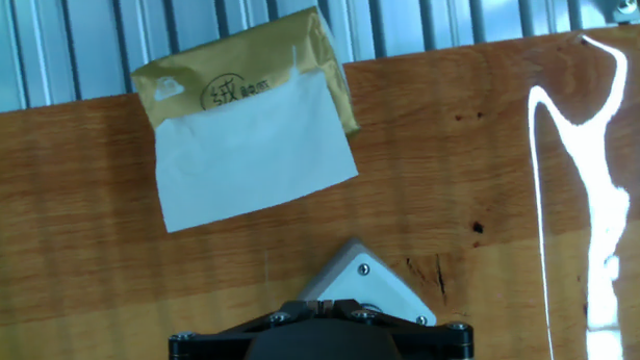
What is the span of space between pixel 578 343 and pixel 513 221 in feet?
0.39

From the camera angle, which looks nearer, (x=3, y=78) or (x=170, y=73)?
(x=170, y=73)

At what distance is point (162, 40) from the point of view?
374 mm

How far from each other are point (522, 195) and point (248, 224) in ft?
0.73

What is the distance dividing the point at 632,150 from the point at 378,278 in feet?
0.81

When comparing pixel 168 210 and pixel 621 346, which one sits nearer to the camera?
pixel 168 210

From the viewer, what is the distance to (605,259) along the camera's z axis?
385 millimetres

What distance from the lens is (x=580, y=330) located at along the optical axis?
15.24 inches

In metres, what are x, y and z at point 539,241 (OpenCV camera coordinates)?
(0.180, 0.051, 0.383)

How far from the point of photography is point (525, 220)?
1.254ft

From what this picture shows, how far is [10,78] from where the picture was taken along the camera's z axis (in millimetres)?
370

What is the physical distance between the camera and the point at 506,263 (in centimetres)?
38.3

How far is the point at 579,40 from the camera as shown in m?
0.38

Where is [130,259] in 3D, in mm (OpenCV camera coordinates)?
(-150, 63, 375)

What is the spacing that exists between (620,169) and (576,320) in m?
0.13

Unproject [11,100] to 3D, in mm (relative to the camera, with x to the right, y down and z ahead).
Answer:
(-240, -62, 371)

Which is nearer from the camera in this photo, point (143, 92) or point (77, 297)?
point (143, 92)

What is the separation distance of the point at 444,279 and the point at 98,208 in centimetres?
28.3

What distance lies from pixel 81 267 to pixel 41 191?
0.07 metres

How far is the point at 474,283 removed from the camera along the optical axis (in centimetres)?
38.3

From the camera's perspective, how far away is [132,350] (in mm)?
377
